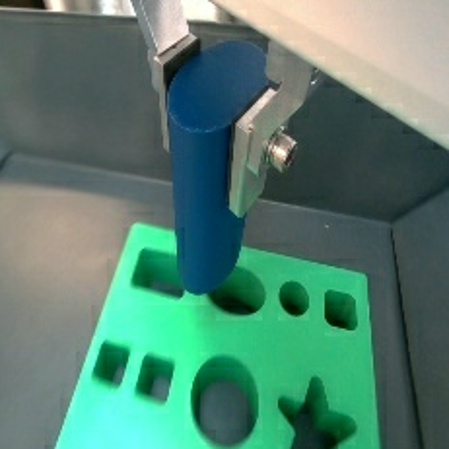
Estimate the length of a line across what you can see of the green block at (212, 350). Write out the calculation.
Actual size ≈ 23.2 cm
Opposite edges: (90, 350), (370, 350)
Size in pixels = 370 - 90 = 280 px
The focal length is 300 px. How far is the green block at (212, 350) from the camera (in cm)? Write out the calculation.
Distance from the camera = focal length * actual size / size in pixels = 300 * 23.2 / 280 = 24.9 cm
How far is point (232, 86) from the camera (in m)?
0.126
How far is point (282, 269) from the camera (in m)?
0.284
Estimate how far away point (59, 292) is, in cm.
34.2
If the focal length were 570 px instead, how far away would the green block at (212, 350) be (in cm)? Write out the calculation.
Distance from the camera = focal length * actual size / size in pixels = 570 * 23.2 / 280 = 47.2 cm
